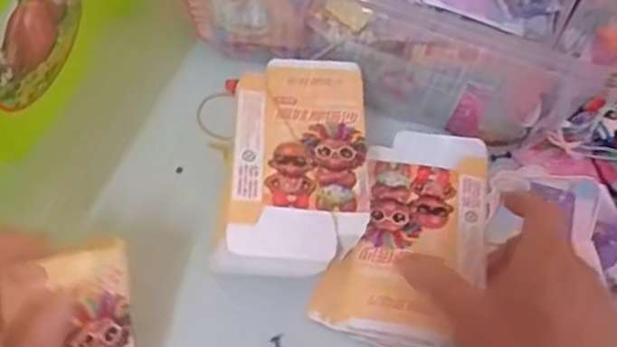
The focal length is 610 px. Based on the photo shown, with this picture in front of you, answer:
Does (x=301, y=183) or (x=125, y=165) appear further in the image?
(x=125, y=165)

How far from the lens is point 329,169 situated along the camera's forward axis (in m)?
0.375

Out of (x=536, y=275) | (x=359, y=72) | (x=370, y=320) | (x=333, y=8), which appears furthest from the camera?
(x=333, y=8)

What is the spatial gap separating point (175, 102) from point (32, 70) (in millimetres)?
106

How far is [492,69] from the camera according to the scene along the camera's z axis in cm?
39.2

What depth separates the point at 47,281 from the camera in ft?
0.956

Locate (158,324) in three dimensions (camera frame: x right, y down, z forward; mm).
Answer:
(-92, 93, 372)

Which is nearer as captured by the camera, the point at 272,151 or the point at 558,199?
the point at 272,151

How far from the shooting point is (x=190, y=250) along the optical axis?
0.394 metres

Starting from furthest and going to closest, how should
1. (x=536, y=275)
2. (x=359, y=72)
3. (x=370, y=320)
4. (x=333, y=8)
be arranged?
1. (x=333, y=8)
2. (x=359, y=72)
3. (x=370, y=320)
4. (x=536, y=275)

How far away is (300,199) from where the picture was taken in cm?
36.3

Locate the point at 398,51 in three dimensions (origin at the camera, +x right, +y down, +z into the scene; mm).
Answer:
(65, -89, 441)

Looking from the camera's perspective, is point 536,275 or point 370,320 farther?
point 370,320

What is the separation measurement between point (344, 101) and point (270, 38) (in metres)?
0.079

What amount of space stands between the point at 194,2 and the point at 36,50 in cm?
11.7

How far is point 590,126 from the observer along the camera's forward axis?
1.473ft

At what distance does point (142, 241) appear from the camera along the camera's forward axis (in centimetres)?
39.3

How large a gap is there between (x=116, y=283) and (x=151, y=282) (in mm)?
57

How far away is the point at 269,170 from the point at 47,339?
15.1 centimetres

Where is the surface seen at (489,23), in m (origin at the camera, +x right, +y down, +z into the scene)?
(0.142, -0.118, 0.477)

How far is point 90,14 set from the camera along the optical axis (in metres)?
0.430

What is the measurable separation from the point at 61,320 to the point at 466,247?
23.7cm

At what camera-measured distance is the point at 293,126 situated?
38.7 centimetres
